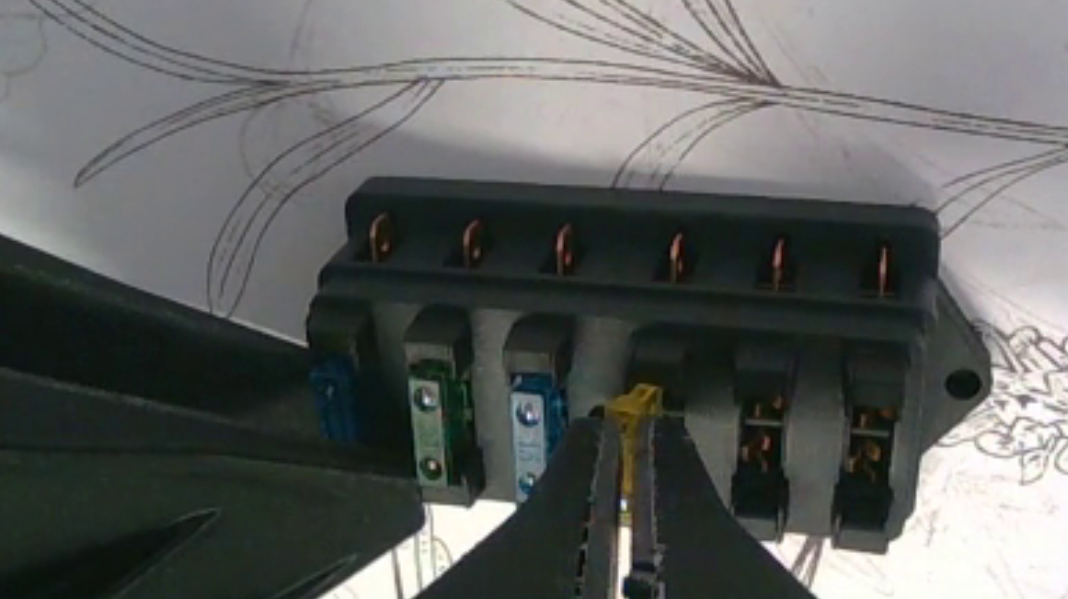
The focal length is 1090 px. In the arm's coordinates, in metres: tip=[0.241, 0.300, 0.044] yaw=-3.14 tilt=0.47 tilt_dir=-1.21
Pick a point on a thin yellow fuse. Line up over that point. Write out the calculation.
Thin yellow fuse: pixel (638, 404)
Going straight down, the gripper lands at: (614, 399)
Error right in the image ≈ 0.005 m
Error up in the image ≈ 0.005 m
Image right, in the arm's axes = (cos(yaw), sin(yaw)) = (cos(-3.14), sin(-3.14)) = (-1.000, -0.002)
Image up, in the arm's axes = (-sin(yaw), cos(yaw)) = (0.002, -1.000)
Move = error right × image right + error up × image up = 0.005 × (-1.000, -0.002) + 0.005 × (0.002, -1.000) = (-0.005, -0.005) m
Goal = tip + move = (0.241, 0.300) + (-0.005, -0.005) = (0.236, 0.295) m
Distance to move = √((-0.005)² + (-0.005)²) = 0.007 m
Lined up before moving (within 0.02 m)? 0.007 < 0.02, so yes
